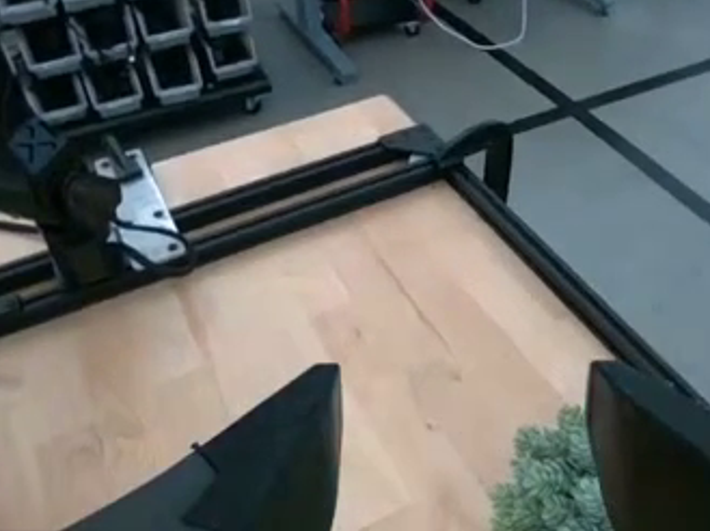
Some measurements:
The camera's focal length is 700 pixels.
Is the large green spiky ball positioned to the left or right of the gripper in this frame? right
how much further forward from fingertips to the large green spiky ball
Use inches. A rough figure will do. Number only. 8
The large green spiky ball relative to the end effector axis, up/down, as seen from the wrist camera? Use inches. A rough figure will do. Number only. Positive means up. -8
